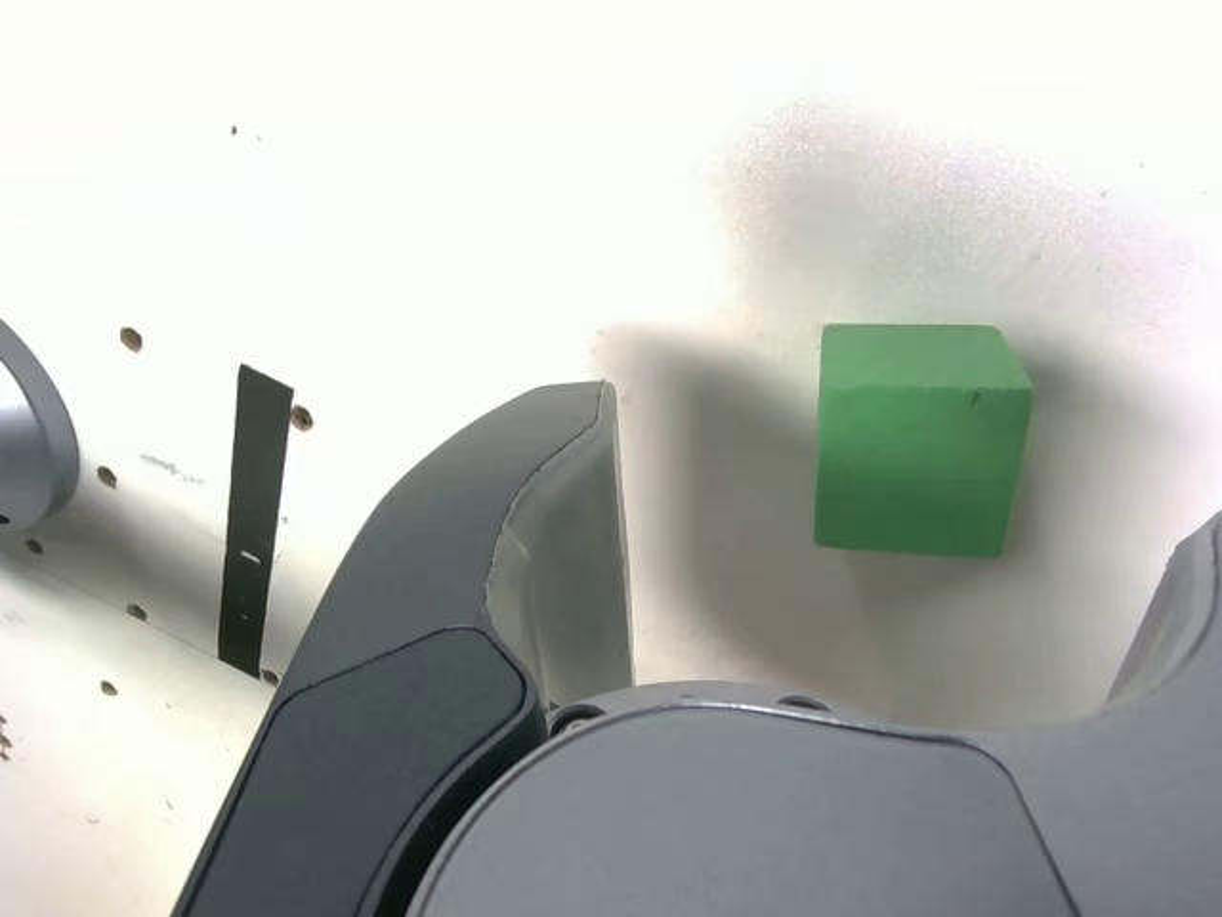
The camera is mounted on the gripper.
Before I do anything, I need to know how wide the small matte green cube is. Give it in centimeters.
4.0 centimeters

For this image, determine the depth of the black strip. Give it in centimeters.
24.4 centimeters

